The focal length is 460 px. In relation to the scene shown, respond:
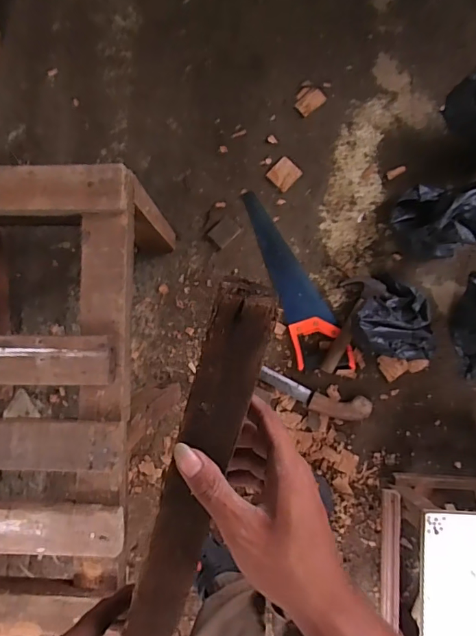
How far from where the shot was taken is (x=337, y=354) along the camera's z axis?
940mm

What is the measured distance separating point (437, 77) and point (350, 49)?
0.650 ft

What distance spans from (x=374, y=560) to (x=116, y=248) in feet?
2.76

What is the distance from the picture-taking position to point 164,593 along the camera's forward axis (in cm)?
33.5

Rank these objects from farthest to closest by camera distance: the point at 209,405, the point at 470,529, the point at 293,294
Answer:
the point at 293,294, the point at 470,529, the point at 209,405

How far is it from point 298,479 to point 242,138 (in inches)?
33.67

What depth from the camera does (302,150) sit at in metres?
0.99

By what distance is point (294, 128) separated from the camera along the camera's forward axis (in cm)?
99.0

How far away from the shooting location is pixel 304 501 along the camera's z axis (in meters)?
0.29

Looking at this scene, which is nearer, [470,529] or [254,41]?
[470,529]

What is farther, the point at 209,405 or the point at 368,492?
the point at 368,492

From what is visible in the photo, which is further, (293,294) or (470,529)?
(293,294)

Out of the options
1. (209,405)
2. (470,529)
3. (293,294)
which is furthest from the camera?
(293,294)

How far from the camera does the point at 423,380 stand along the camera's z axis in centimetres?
97.4

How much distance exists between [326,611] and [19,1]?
4.213 ft

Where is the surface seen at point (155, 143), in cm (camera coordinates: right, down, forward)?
(-18.3, -38.7, 100.9)

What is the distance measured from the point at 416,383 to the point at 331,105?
63.3 cm

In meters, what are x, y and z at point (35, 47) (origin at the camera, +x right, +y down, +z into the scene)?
(-0.455, -0.607, 1.021)

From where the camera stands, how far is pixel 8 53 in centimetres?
101.3

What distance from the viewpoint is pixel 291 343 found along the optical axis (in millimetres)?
973

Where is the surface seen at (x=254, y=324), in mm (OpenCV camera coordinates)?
(10, 4, 276)

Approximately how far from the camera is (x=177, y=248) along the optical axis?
3.269 ft

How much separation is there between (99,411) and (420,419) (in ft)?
2.29
